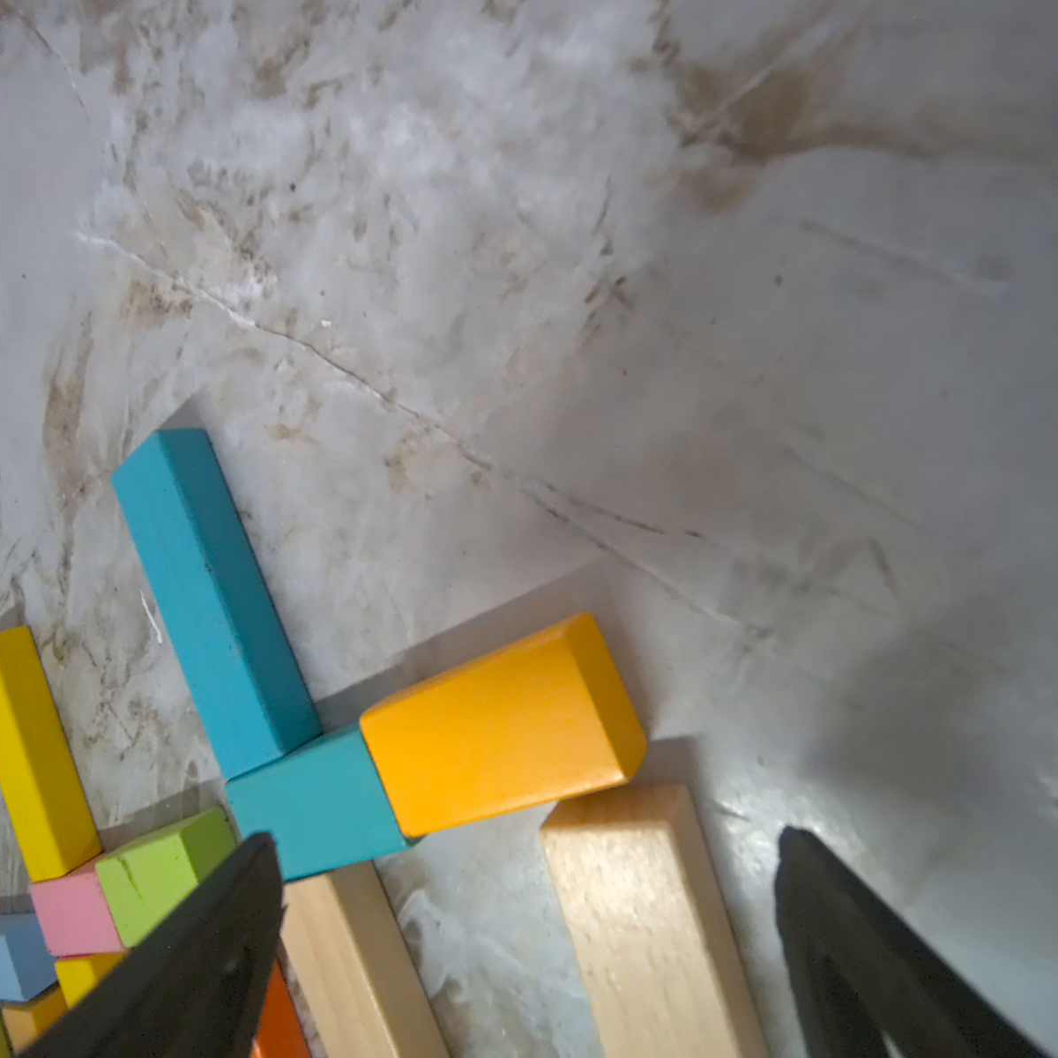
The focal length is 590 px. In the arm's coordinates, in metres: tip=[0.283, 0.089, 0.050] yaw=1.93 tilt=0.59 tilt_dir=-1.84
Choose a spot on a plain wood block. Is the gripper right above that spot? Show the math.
Plain wood block: pixel (623, 839)
Where the gripper would land: (590, 795)
Error right in the image ≈ 0.007 m
Error up in the image ≈ -0.008 m
Image right, in the arm's axes = (cos(yaw), sin(yaw)) = (cos(1.93), sin(1.93)) = (-0.352, 0.936)
Image up, in the arm's axes = (-sin(yaw), cos(yaw)) = (-0.936, -0.352)
Move = error right × image right + error up × image up = 0.007 × (-0.352, 0.936) + (-0.008) × (-0.936, -0.352) = (0.005, 0.009) m
Goal = tip + move = (0.283, 0.089) + (0.005, 0.009) = (0.288, 0.098) m
Length of the move = √(0.005² + 0.009²) = 0.010 m
Lined up (within 0.02 m)? 0.010 < 0.02, so yes
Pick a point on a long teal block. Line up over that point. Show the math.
Long teal block: pixel (253, 703)
Where the gripper would land: (590, 795)
Error right in the image ≈ -0.095 m
Error up in the image ≈ -0.002 m
Image right, in the arm's axes = (cos(yaw), sin(yaw)) = (cos(1.93), sin(1.93)) = (-0.352, 0.936)
Image up, in the arm's axes = (-sin(yaw), cos(yaw)) = (-0.936, -0.352)
Move = error right × image right + error up × image up = -0.095 × (-0.352, 0.936) + (-0.002) × (-0.936, -0.352) = (0.035, -0.088) m
Goal = tip + move = (0.283, 0.089) + (0.035, -0.088) = (0.318, 0.001) m
Length of the move = √(0.035² + (-0.088)²) = 0.095 m
Lined up to begin with (within 0.02 m)? 0.095 ≥ 0.02, so no
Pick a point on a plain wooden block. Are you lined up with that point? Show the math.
Plain wooden block: pixel (341, 935)
Where the gripper would land: (590, 795)
Error right in the image ≈ -0.069 m
Error up in the image ≈ -0.056 m
Image right, in the arm's axes = (cos(yaw), sin(yaw)) = (cos(1.93), sin(1.93)) = (-0.352, 0.936)
Image up, in the arm's axes = (-sin(yaw), cos(yaw)) = (-0.936, -0.352)
Move = error right × image right + error up × image up = -0.069 × (-0.352, 0.936) + (-0.056) × (-0.936, -0.352) = (0.077, -0.045) m
Goal = tip + move = (0.283, 0.089) + (0.077, -0.045) = (0.360, 0.044) m
Length of the move = √(0.077² + (-0.045)²) = 0.089 m
Lined up (within 0.02 m)? 0.089 ≥ 0.02, so no
